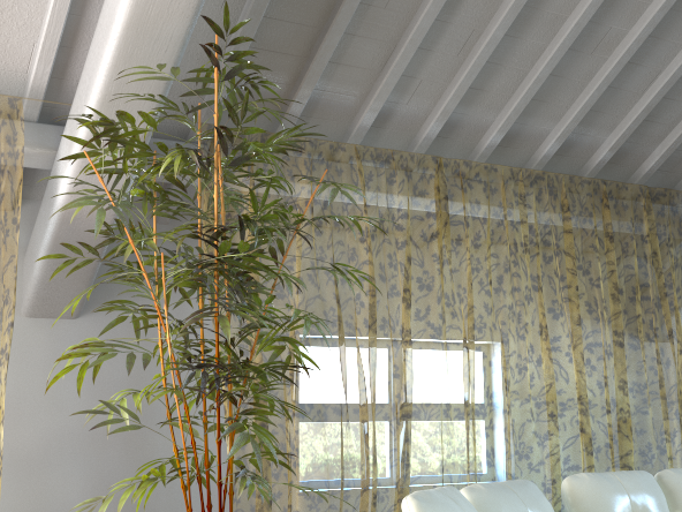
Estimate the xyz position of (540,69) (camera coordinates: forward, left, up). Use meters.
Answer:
(5.59, -1.11, 1.04)

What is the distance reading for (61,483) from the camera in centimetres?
557

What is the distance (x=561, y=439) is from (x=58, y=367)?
6.52 meters

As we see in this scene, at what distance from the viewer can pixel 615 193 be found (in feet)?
36.6

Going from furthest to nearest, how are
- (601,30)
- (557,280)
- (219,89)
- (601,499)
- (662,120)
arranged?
(557,280)
(662,120)
(601,30)
(219,89)
(601,499)

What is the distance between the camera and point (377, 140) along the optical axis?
19.4 ft

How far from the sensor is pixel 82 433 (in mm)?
5656

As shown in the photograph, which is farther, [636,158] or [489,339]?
[489,339]

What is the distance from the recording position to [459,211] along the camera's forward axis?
11.0m

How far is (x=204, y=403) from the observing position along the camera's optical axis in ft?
12.9

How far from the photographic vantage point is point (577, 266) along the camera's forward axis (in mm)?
11429

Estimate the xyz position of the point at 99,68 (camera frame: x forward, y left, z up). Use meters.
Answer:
(4.35, 1.00, 0.78)

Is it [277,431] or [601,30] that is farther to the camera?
[277,431]

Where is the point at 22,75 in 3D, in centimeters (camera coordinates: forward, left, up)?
(502, 151, 86)

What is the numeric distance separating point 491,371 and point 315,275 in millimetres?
2126

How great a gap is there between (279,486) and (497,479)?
222 centimetres

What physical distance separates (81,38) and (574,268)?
11630 mm

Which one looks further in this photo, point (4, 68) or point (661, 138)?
point (661, 138)

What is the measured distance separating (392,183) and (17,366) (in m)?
6.07

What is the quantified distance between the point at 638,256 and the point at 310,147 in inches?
161

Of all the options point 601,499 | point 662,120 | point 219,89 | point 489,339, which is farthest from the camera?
point 489,339

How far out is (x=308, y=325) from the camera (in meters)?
3.78

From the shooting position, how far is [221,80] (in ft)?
13.9
